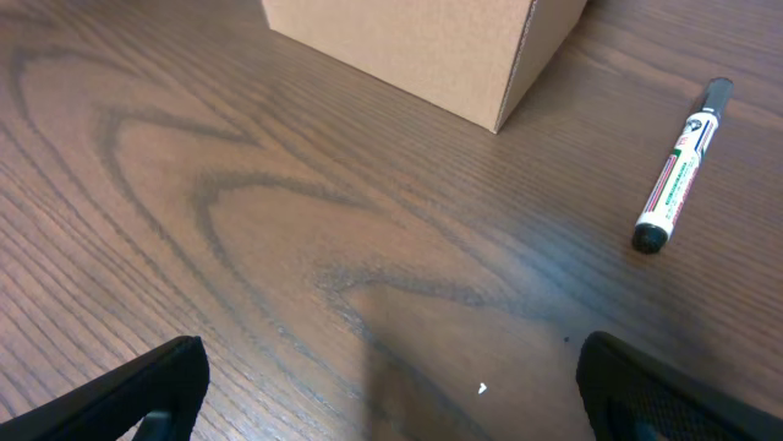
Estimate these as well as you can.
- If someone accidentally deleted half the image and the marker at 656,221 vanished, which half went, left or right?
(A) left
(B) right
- (B) right
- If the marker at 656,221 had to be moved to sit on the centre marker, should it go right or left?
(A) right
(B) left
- (B) left
